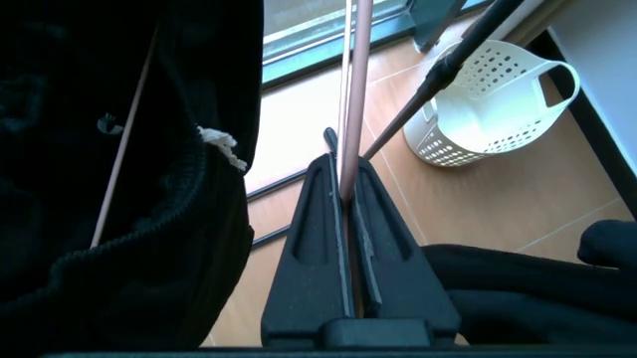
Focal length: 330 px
How far is the point at (409,149) from where the picture was taken in m?
1.24 m
What's the as-the-crow-flies distance from the point at (531,118) to the point at (398,38) in m?
0.61 m
Estimate how far the point at (409,149) lies from the point at (481,189) in the physical scene. In m, please.
0.31 m
Please report the distance between the lens and the point at (398,38). In m, please.
1.33 m
ok so the point at (531,118) and the point at (561,82), which one is further away from the camera in this shot
the point at (561,82)
distance camera the point at (489,233)
In m, please.
1.20 m
